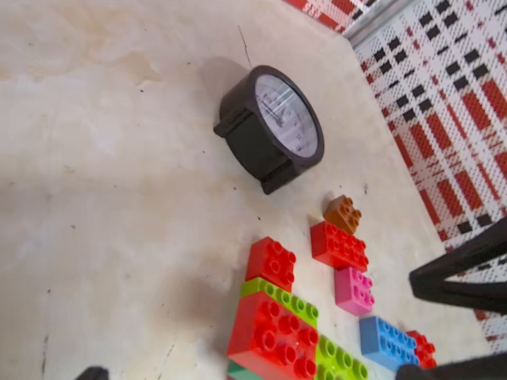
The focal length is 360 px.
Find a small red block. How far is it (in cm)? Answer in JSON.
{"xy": [270, 260], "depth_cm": 27.0}
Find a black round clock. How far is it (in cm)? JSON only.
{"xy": [264, 137], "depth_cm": 30.2}
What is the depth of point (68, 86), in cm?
23.4
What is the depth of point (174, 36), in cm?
33.3
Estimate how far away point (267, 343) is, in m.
0.185
